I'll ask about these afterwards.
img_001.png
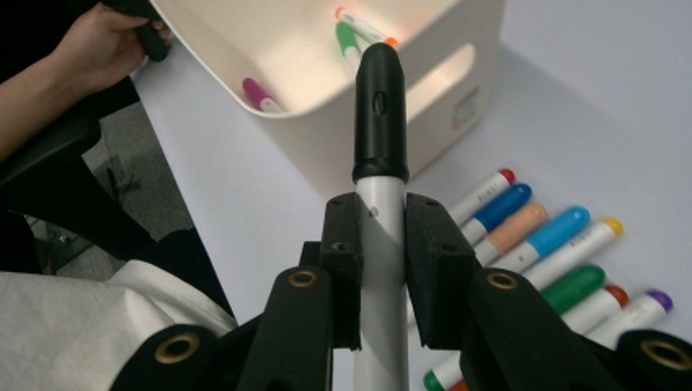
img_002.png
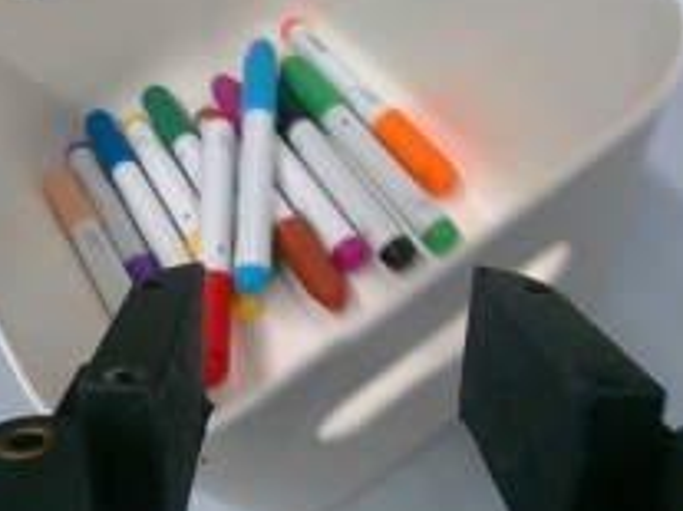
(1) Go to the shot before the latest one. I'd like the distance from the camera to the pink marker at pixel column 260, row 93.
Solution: 357 mm
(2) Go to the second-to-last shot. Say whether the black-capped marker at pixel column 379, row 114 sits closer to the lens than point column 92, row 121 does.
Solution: Yes
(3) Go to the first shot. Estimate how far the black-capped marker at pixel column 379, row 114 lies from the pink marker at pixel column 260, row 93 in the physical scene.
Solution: 287 mm
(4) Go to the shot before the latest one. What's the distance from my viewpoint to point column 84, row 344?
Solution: 325 mm
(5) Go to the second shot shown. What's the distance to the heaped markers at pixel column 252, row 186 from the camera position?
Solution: 310 mm
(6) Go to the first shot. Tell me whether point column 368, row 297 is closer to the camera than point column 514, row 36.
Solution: Yes
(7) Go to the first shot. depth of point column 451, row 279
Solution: 72 mm
